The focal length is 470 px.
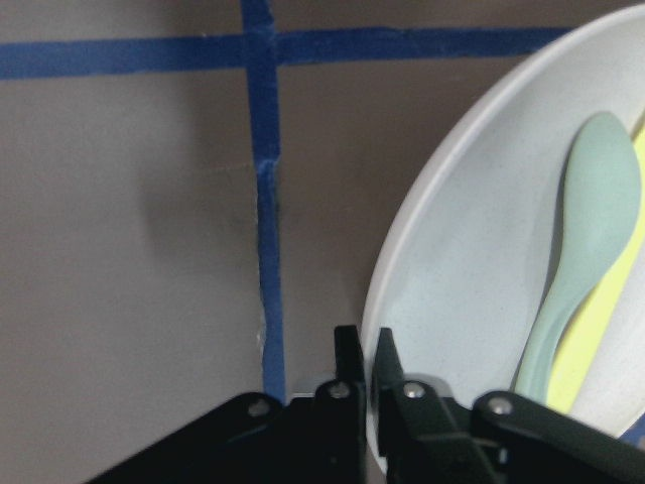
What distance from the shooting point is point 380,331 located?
0.15m

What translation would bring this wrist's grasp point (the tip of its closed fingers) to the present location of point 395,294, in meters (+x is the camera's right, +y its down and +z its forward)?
(0.011, -0.020, 0.003)

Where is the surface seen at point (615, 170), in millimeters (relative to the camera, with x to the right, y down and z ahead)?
(105, -26, 174)

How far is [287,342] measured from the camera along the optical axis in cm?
21.1

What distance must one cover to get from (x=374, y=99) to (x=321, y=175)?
3.4cm

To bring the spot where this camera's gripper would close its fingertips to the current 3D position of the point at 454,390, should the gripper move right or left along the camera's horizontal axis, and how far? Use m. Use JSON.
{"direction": "right", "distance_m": 0.040}

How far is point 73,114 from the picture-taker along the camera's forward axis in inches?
5.95

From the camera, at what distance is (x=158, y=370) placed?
7.87 inches

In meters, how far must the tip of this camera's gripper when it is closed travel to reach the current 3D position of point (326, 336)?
0.06

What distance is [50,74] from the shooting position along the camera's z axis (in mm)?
145

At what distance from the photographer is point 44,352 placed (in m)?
0.18

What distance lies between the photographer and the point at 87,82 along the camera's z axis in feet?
0.49

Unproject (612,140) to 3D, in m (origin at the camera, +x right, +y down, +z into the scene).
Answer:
(0.102, -0.036, 0.171)

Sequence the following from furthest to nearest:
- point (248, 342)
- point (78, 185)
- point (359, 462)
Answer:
point (248, 342)
point (78, 185)
point (359, 462)

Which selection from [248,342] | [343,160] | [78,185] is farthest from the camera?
[248,342]

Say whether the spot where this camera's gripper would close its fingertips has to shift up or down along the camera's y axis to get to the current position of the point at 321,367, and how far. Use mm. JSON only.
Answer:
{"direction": "down", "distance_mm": 21}

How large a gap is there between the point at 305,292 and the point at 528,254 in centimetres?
9.2

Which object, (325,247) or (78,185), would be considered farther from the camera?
(325,247)

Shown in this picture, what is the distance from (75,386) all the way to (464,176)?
0.569 feet

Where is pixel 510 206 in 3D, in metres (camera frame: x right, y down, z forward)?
(0.066, -0.013, 0.173)

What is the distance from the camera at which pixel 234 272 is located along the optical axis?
19.0 cm

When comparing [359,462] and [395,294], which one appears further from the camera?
[395,294]

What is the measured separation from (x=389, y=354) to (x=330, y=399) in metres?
0.03

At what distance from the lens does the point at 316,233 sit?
0.19m

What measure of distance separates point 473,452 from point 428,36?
141mm

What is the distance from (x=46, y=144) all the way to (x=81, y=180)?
1.5cm
